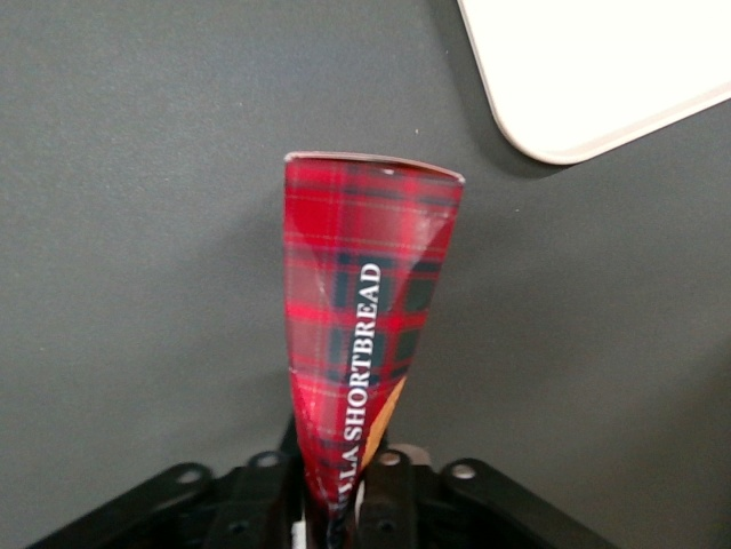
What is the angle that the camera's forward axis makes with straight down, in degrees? about 14 degrees
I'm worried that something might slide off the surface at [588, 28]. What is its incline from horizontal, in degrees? about 2 degrees
